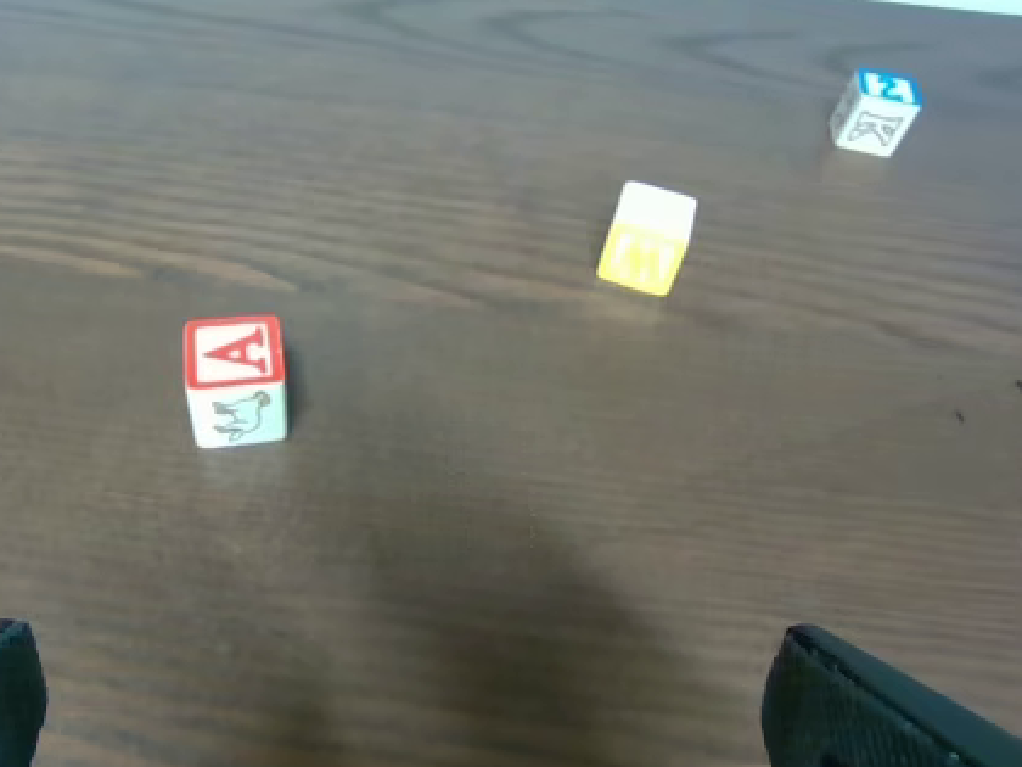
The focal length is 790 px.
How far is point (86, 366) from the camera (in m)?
0.279
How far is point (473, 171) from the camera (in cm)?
37.5
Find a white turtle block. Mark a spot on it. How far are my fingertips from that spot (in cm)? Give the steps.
Where the fingertips would meet: at (389, 666), depth ≈ 9.5 cm
White turtle block: at (874, 113), depth ≈ 39.9 cm
Ahead = object depth - fingertip depth = 39.9 - 9.5 = 30.4 cm
Right of the fingertips ≈ 24.4 cm
Down from the fingertips ≈ -17.3 cm
Straight-line distance = √(ahead² + right² + down²) = √(30.4² + 24.4² + (-17.3)²) = 42.6 cm
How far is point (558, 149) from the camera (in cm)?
39.1
